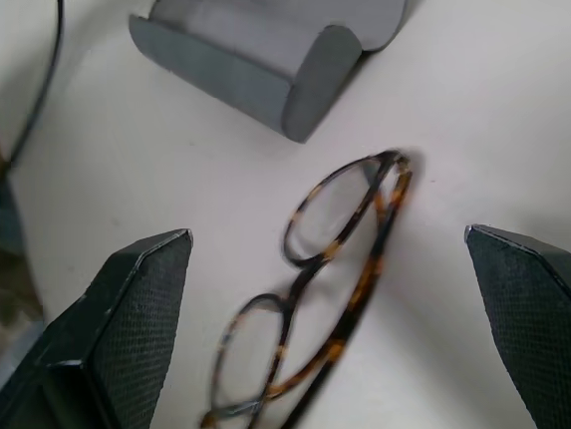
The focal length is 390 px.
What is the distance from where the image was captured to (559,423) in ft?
0.216

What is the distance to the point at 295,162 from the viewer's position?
0.602 ft

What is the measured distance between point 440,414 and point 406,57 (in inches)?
5.78

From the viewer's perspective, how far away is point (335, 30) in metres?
0.168

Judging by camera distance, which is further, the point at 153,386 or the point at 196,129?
the point at 196,129

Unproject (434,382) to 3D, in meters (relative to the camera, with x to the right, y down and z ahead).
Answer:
(0.046, 0.052, 0.120)

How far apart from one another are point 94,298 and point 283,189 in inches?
4.80

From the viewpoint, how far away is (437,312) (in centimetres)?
12.9

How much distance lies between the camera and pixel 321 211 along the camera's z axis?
0.545 ft

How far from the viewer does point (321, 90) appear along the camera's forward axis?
17.9 cm

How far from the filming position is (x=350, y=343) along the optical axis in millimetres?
139

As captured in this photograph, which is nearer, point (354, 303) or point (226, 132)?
point (354, 303)

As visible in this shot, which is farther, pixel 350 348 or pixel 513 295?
pixel 350 348

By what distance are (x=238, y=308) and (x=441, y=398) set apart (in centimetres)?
8.3

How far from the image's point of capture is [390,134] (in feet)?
0.545

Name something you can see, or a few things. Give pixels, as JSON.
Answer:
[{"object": "glasses", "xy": [329, 270]}]

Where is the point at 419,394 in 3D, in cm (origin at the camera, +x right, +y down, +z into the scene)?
(4.2, 5.6, 12.1)

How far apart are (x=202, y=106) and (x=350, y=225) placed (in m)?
0.127
